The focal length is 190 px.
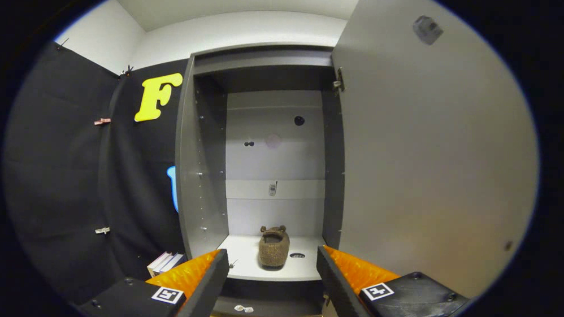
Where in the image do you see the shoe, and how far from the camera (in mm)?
(273, 247), 379 mm

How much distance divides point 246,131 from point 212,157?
7.09 inches

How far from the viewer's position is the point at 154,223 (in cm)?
68.2

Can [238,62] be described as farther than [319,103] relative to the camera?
No

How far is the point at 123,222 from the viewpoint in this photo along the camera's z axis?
0.628 m

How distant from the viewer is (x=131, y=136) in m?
0.710

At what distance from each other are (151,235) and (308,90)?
102.3cm

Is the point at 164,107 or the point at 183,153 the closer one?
the point at 183,153

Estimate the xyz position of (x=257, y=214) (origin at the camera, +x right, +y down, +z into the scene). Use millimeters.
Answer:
(-83, 223, 616)

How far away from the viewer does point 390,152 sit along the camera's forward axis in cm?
20.9

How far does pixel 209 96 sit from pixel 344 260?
0.517m

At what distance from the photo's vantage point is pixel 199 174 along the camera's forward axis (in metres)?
0.412

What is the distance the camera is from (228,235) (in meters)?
0.583

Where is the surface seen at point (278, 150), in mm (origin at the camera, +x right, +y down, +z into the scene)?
(-12, -33, 627)

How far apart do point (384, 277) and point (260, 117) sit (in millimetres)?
622

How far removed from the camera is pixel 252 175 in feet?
2.047

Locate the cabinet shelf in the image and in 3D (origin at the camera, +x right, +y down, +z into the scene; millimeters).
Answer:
(251, 264), at (-74, 300, 386)

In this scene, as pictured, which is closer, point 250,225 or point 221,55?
point 221,55

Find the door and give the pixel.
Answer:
(432, 159)

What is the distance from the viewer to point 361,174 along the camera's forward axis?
0.289 metres
